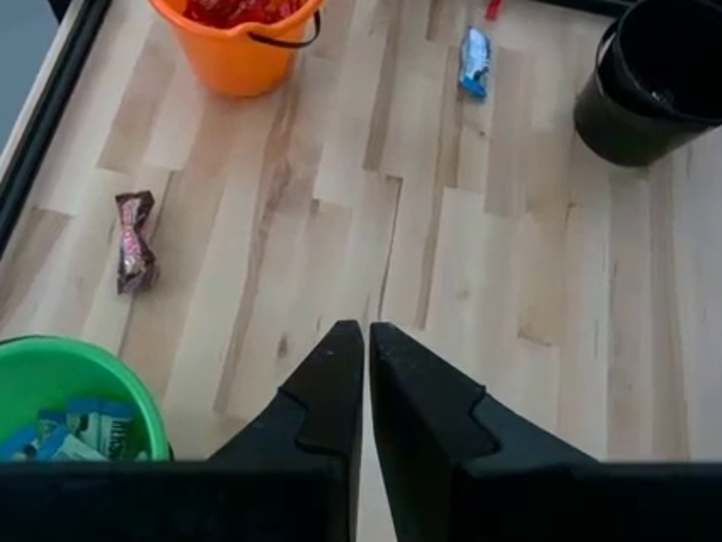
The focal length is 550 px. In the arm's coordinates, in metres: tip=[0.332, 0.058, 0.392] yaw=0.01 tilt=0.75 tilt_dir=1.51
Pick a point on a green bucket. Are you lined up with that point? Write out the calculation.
Green bucket: at (17, 379)
Where the gripper would land if lowered vertically: (300, 452)
Gap right in the picture ≈ -0.204 m
Gap up in the picture ≈ 0.042 m
Picture right, in the arm's axes = (cos(yaw), sin(yaw)) = (cos(0.01), sin(0.01)) = (1.000, 0.010)
Picture up, in the arm's axes = (-sin(yaw), cos(yaw)) = (-0.010, 1.000)
Move = gap right × picture right + gap up × picture up = -0.204 × (1.000, 0.010) + 0.042 × (-0.010, 1.000) = (-0.204, 0.040) m
Goal = tip + move = (0.332, 0.058) + (-0.204, 0.040) = (0.128, 0.098) m
Length of the move = √((-0.204)² + 0.040²) = 0.208 m
Lined up (within 0.02 m)? 0.208 ≥ 0.02, so no
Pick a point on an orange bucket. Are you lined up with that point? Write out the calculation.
Orange bucket: at (240, 55)
Where the gripper would land if lowered vertically: (300, 452)
Gap right in the picture ≈ -0.061 m
Gap up in the picture ≈ 0.330 m
Picture right, in the arm's axes = (cos(yaw), sin(yaw)) = (cos(0.01), sin(0.01)) = (1.000, 0.010)
Picture up, in the arm's axes = (-sin(yaw), cos(yaw)) = (-0.010, 1.000)
Move = gap right × picture right + gap up × picture up = -0.061 × (1.000, 0.010) + 0.330 × (-0.010, 1.000) = (-0.064, 0.329) m
Goal = tip + move = (0.332, 0.058) + (-0.064, 0.329) = (0.268, 0.387) m
Length of the move = √((-0.064)² + 0.329²) = 0.335 m
Lined up (within 0.02 m)? 0.335 ≥ 0.02, so no
